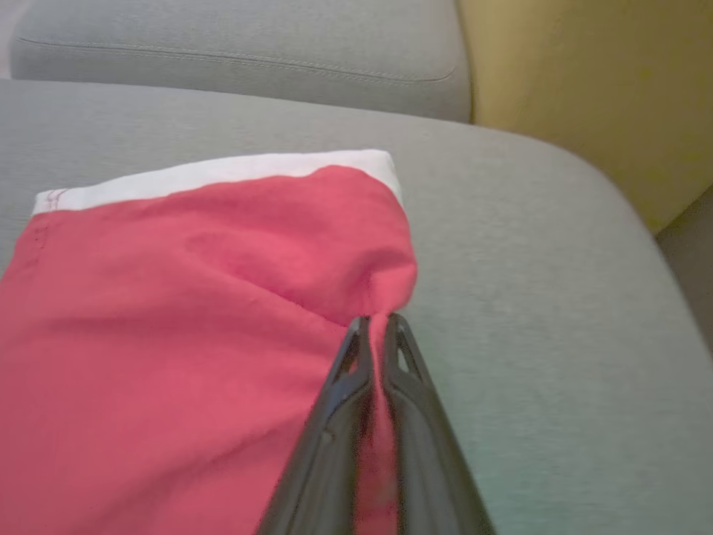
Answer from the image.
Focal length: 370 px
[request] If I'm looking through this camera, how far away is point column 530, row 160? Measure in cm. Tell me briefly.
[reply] Approximately 30.1 cm.
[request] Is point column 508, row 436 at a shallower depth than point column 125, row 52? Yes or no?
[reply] yes
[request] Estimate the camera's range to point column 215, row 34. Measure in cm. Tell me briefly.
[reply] It's about 43.7 cm away.
